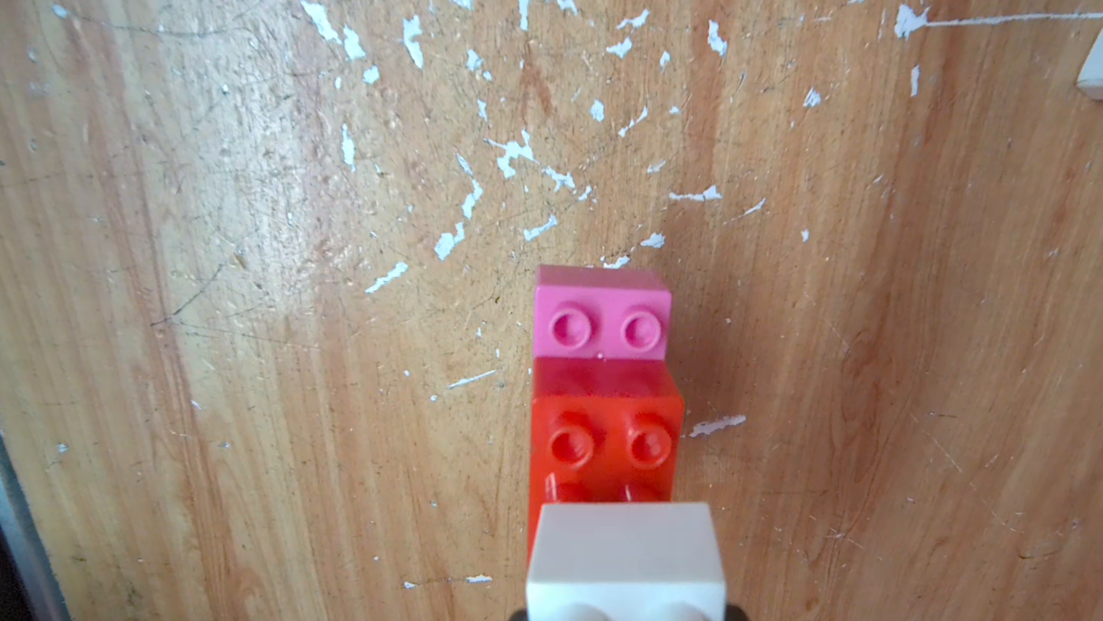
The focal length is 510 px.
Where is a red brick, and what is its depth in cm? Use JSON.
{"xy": [607, 443], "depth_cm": 10.9}
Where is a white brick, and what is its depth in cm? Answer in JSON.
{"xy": [628, 571], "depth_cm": 8.5}
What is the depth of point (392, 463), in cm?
23.2
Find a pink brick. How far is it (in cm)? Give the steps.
Position in the image: (599, 313)
Edges: (534, 312), (670, 314)
Span in the image = √((670 - 534)² + (314 - 312)²) = 136 px
Actual span ≈ 3.1 cm
Distance = focal length · actual span / span in the image = 510 · 3.1 / 136 = 11.6 cm
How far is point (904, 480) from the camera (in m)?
0.281
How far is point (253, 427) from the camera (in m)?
0.216
